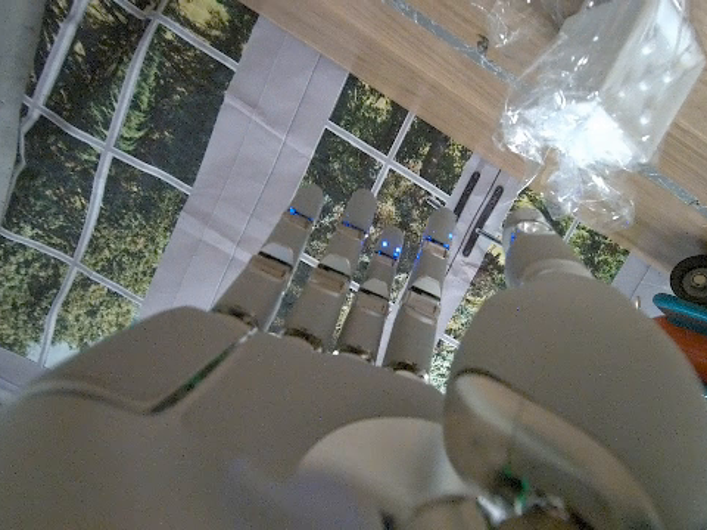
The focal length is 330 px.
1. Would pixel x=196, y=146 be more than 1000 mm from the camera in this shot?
No
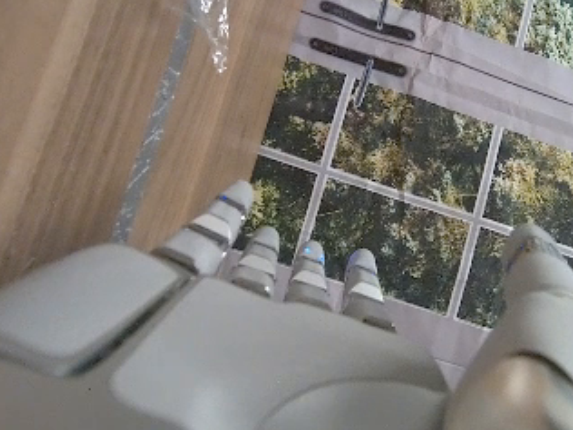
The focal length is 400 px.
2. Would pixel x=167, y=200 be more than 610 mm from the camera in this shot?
No
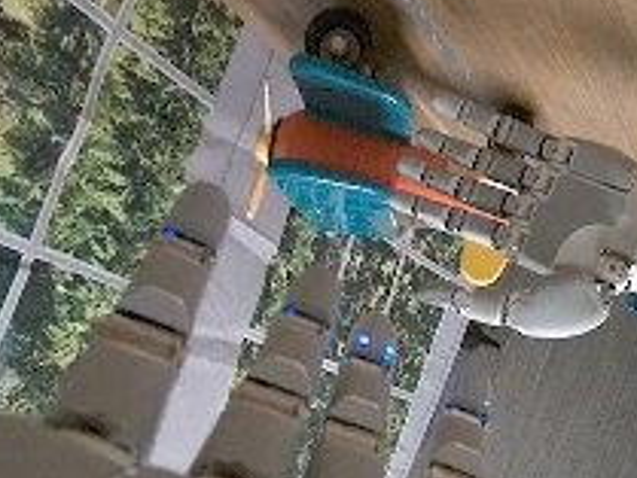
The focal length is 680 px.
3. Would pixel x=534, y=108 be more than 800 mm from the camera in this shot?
No
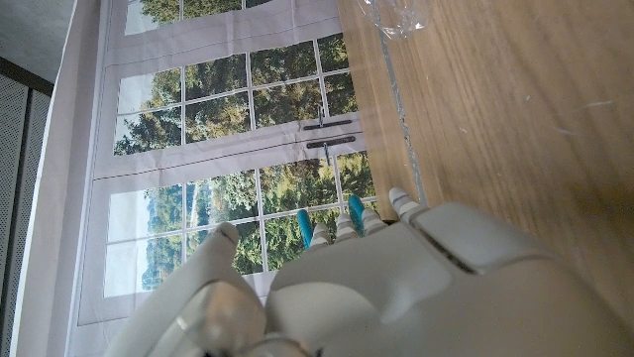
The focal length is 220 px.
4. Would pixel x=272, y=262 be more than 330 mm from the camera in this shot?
Yes
